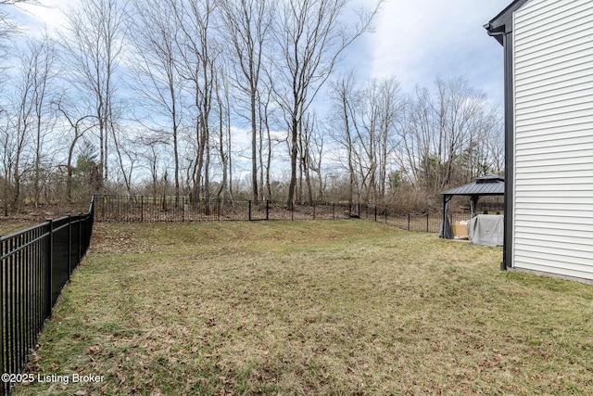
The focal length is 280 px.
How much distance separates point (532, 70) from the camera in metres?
5.43

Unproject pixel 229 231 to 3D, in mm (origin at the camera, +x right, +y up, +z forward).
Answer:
(-2636, -1309, 11164)

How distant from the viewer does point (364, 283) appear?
482 centimetres

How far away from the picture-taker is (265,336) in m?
2.96

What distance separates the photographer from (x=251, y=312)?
3.58m

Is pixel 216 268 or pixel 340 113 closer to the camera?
pixel 216 268

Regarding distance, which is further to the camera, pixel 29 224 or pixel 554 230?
pixel 29 224

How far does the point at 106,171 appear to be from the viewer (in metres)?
13.4

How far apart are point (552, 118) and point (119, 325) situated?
7.39 metres

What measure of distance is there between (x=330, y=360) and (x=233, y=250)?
5971mm

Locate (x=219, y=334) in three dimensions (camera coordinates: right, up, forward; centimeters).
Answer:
(-81, -142, 297)

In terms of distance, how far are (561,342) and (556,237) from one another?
3.01 metres

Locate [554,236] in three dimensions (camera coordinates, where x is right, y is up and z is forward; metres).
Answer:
(4.63, -0.70, 5.11)

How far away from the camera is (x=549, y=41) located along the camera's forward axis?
17.1 feet

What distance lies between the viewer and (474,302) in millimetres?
4031

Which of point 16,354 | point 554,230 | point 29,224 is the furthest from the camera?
point 29,224

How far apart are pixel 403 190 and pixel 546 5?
1926 cm

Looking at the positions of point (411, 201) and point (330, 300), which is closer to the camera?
point (330, 300)

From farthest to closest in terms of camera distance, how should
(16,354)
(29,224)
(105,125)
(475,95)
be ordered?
(475,95) → (105,125) → (29,224) → (16,354)

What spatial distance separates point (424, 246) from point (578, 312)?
4.92 meters

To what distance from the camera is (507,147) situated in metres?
5.82

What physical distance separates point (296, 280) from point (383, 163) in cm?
2273

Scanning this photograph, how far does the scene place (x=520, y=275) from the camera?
524 centimetres
